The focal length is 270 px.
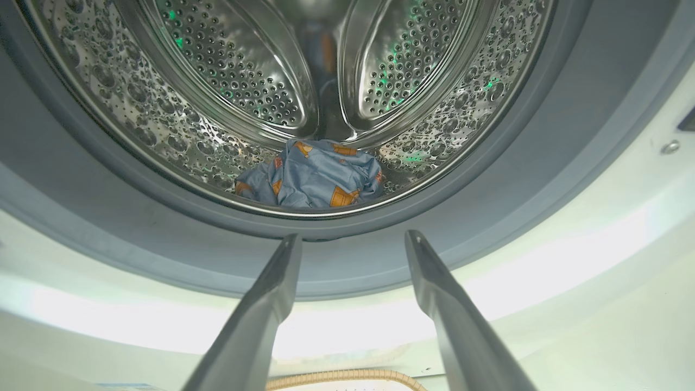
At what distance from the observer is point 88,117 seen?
15.8 cm

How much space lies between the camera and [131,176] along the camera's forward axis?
0.571 ft

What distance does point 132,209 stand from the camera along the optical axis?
164 millimetres
